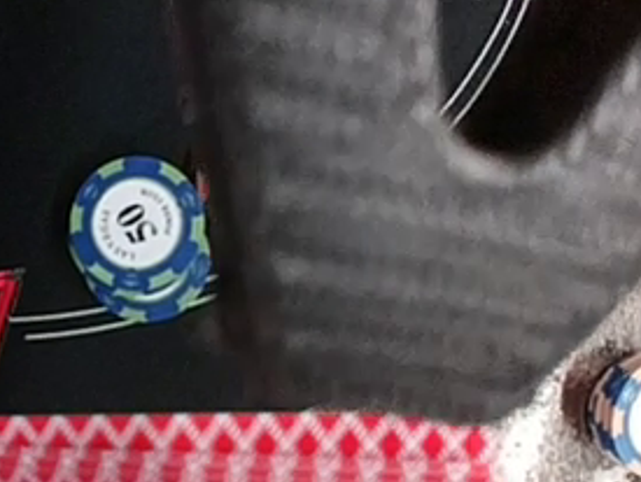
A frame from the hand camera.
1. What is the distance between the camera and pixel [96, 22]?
approximately 0.247 meters
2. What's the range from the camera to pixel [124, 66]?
approximately 0.248 meters
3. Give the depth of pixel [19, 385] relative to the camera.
approximately 0.242 meters
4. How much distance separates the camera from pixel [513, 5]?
approximately 0.260 meters
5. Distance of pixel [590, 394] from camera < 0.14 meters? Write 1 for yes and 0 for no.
0
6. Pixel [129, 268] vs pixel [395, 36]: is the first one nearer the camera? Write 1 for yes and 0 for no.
0
